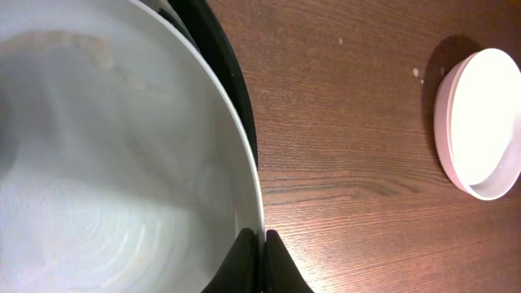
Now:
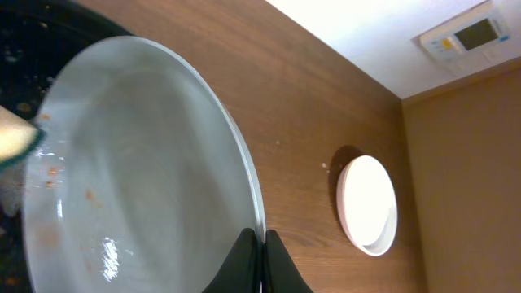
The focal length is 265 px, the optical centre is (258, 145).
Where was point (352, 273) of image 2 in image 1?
[451, 223]
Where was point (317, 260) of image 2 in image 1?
[403, 212]
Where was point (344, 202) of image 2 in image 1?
[449, 127]
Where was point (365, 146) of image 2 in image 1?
[485, 33]
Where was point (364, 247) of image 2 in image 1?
[471, 187]
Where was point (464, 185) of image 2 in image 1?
out of view
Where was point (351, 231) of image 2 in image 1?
[455, 167]
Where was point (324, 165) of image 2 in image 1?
[416, 72]
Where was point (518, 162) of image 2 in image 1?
out of view
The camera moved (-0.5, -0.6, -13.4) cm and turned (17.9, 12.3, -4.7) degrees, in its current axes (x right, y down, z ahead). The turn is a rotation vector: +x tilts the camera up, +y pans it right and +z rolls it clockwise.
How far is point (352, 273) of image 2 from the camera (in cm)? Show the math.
In image 1: (451, 223)
Lens distortion: small
With the camera's turn undone = (451, 223) rotated by (-17.9, -12.3, 4.7) degrees = (386, 323)
Parallax in y = 323 − 273 = 50 px
Pixels from centre = 323 − 145 = 178 px
Depth = (focal length × move down − pixels from centre × move ahead) ÷ parallax = (265 × (-0.6) − 178 × (-13.4)) ÷ 50 = (-159 − (-2385.2)) ÷ 50 = 2226.2 ÷ 50 = 44.5 cm
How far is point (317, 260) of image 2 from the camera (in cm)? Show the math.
In image 1: (403, 212)
Lens distortion: small
With the camera's turn undone = (403, 212) rotated by (-17.9, -12.3, 4.7) degrees = (341, 310)
Parallax in y = 310 − 260 = 50 px
Pixels from centre = 310 − 145 = 165 px
Depth = (focal length × move down − pixels from centre × move ahead) ÷ parallax = (265 × (-0.6) − 165 × (-13.4)) ÷ 50 = (-159 − (-2211)) ÷ 50 = 2052 ÷ 50 = 41.0 cm
